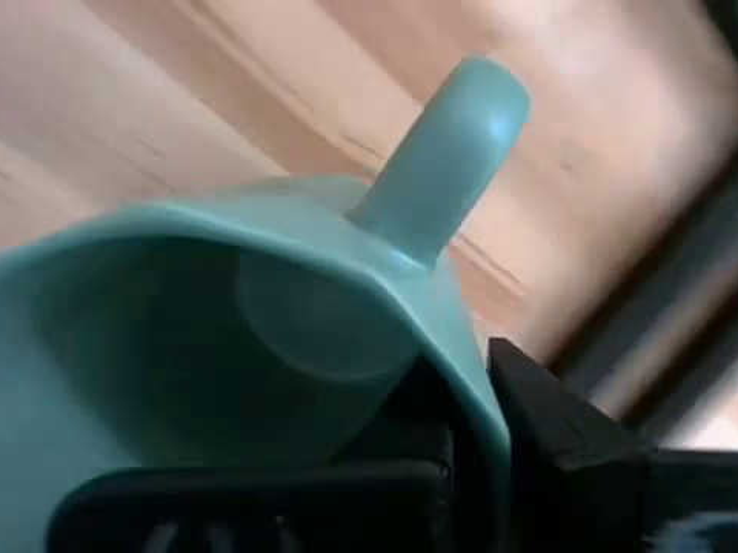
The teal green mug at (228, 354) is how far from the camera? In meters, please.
~0.139 m
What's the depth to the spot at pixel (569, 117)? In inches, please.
~7.0 in
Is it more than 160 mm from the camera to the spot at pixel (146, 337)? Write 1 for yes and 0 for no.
0
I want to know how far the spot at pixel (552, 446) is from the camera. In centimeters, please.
~6.0 cm
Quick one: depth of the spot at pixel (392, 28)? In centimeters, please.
~15.8 cm
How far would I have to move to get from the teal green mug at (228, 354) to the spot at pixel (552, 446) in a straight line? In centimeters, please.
~9.9 cm
